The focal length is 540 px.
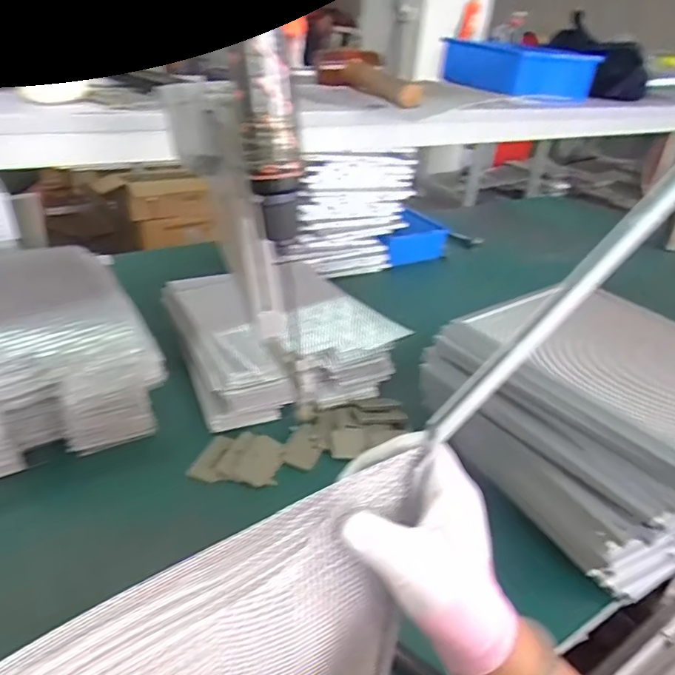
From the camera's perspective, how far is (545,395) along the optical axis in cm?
60.9

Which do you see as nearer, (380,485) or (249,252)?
(380,485)

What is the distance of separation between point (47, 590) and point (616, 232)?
0.699 metres

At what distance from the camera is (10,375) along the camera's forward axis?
1.895 ft

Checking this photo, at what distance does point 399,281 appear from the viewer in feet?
5.082

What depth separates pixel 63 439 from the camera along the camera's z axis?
29.26 inches

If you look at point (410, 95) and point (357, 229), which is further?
point (357, 229)

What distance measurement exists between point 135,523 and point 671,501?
610 mm

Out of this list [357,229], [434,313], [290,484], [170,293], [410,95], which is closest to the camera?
[410,95]

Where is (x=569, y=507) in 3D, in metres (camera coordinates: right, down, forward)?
(0.259, 0.189, 0.604)

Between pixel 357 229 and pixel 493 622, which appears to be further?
pixel 357 229

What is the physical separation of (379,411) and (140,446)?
351 millimetres

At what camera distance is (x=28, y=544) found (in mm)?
652

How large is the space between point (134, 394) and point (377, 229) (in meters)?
0.746

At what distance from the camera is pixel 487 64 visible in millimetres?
951

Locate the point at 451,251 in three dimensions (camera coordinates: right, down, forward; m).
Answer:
(0.317, -0.239, 1.500)

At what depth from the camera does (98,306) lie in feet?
2.184

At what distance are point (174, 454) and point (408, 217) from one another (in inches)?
38.55

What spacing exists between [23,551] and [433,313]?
3.781 ft

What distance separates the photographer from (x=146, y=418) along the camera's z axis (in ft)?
2.536

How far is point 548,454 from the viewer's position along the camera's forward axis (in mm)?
611

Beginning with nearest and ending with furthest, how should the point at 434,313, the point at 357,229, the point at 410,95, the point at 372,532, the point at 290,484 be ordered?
the point at 372,532 < the point at 410,95 < the point at 290,484 < the point at 357,229 < the point at 434,313

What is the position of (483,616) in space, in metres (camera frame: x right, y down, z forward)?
(0.087, 0.165, 0.321)
